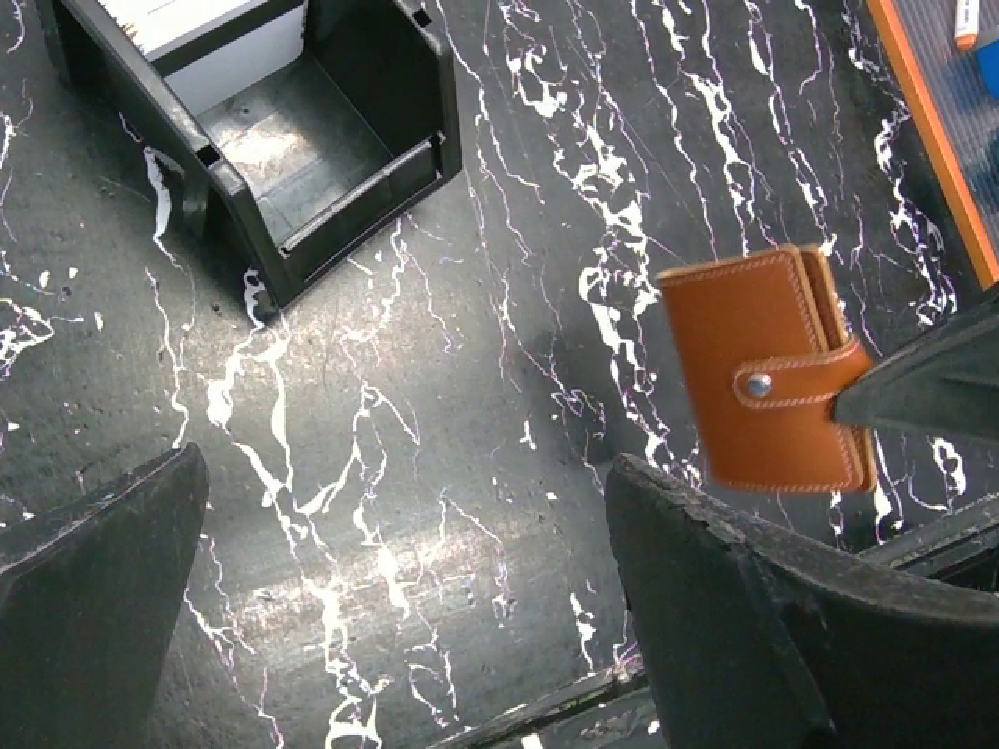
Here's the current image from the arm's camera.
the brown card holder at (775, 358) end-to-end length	10.2 cm
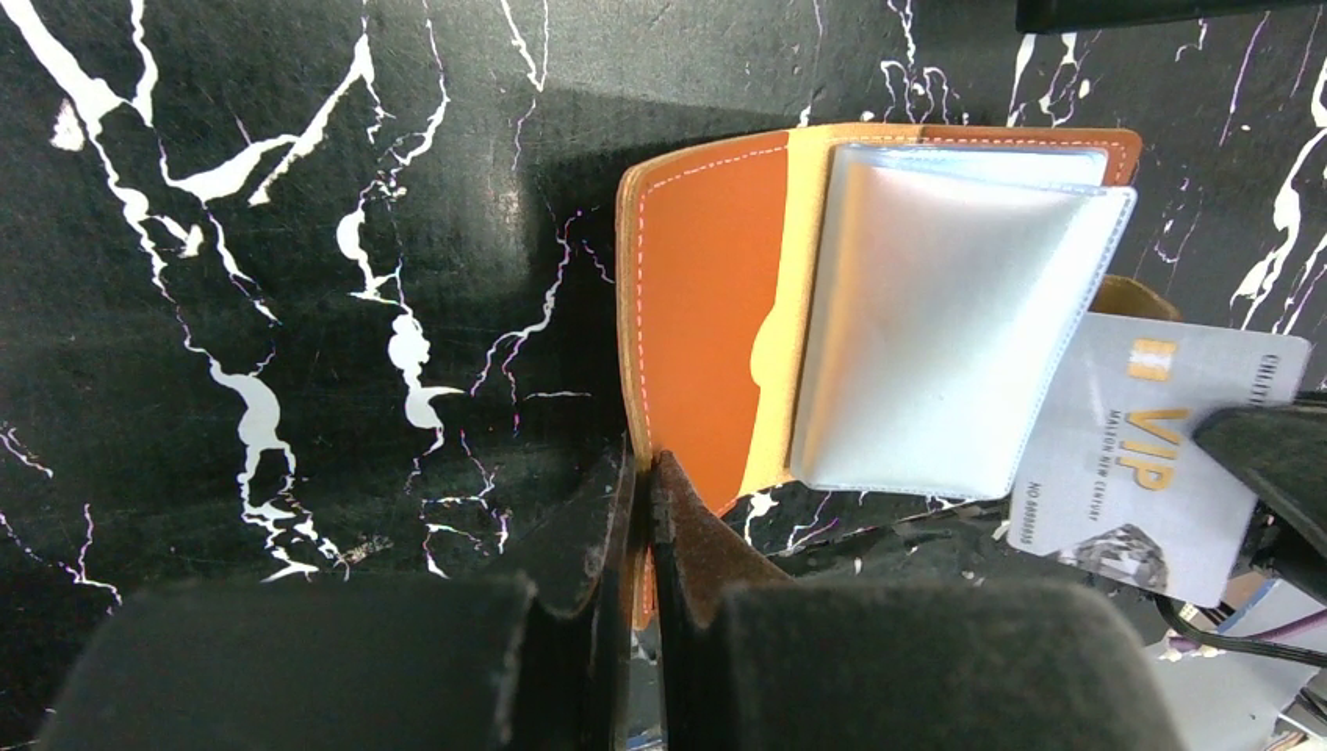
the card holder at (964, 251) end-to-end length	9.0 cm
